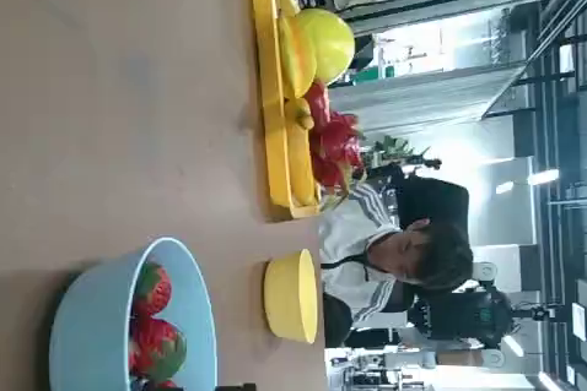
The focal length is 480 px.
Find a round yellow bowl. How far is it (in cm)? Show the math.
Pixel: (290, 277)
Opposite edges: (291, 254), (291, 338)
Size in the image = 338 - 254 = 84 px
Physical size ≈ 10.1 cm
Depth = focal length * physical size / size in the image = 480 * 10.1 / 84 = 57.7 cm
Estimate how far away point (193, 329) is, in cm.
29.3
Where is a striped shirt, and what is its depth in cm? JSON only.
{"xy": [357, 222], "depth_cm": 141.3}
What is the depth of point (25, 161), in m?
0.22
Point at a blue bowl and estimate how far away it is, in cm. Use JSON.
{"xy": [87, 358], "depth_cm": 19.2}
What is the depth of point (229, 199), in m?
0.48
